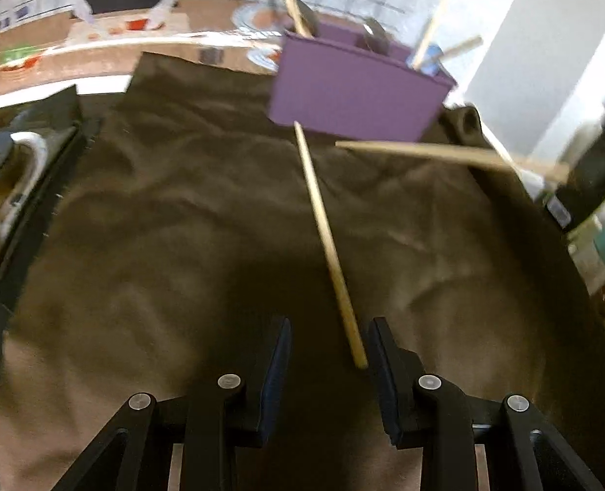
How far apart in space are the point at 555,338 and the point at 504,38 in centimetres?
41.6

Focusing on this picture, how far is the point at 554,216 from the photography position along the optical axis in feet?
0.888

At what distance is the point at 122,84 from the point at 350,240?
35.7 cm

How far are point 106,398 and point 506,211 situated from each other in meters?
0.392

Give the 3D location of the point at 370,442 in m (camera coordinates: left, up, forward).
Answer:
(-0.035, -0.108, 0.136)

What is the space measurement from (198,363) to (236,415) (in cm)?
9.1

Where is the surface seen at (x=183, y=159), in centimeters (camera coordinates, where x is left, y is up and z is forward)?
(9.9, 7.1, 22.9)

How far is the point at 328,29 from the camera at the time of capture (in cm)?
26.9

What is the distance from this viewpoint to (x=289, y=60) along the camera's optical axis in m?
0.241

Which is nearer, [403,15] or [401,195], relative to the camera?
[401,195]

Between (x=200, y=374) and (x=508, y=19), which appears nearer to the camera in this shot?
(x=200, y=374)

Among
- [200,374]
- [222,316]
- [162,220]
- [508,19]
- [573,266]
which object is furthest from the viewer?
[508,19]

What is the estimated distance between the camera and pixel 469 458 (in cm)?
4.4

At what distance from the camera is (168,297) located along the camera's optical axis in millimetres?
164

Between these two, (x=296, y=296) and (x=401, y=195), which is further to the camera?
(x=401, y=195)

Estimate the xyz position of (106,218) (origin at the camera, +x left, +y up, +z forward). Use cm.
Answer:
(13.9, 1.9, 18.0)

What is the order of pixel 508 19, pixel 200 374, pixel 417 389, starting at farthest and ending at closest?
pixel 508 19, pixel 200 374, pixel 417 389

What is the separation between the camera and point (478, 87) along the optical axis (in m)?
0.366

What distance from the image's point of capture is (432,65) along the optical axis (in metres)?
0.279

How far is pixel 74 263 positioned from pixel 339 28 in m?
0.331

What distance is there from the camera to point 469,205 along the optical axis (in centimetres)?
29.2

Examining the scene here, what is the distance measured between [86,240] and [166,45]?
1.012ft

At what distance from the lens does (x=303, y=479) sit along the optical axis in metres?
0.118
